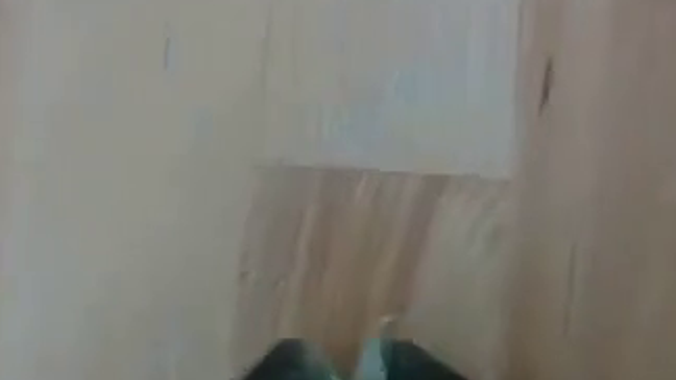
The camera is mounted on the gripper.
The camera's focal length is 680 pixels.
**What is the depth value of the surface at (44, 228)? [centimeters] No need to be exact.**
11

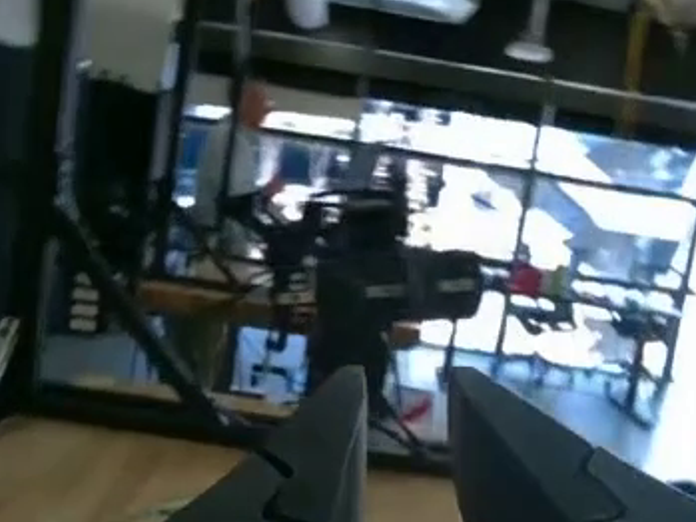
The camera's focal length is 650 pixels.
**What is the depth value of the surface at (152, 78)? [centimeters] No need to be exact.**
343

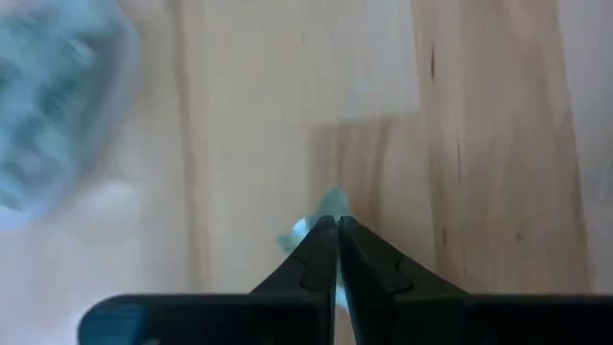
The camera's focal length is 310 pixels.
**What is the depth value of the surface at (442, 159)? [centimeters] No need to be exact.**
11

